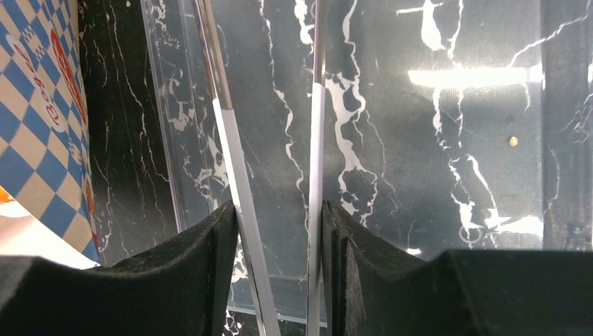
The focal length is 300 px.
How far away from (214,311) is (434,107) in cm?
14.1

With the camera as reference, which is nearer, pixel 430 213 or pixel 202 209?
pixel 430 213

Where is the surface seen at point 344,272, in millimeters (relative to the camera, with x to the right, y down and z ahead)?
(14, 30, 91)

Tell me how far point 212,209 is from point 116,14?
0.177 meters

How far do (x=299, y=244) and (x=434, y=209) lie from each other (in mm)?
90

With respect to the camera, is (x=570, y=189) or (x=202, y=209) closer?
(x=570, y=189)

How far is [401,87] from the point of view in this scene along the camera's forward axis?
0.538ft

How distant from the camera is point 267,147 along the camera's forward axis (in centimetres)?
20.6

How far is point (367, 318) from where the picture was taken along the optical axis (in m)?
0.065

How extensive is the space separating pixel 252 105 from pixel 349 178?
0.267ft

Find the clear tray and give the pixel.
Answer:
[420,174]

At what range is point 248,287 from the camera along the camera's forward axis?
0.771ft

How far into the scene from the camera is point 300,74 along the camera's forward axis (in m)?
0.187

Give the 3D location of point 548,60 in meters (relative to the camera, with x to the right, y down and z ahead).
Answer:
(0.114, -0.050, 0.136)

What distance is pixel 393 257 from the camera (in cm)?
7.6

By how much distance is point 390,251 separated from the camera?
0.268 feet

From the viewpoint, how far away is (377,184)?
179 millimetres

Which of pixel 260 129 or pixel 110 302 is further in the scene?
pixel 260 129
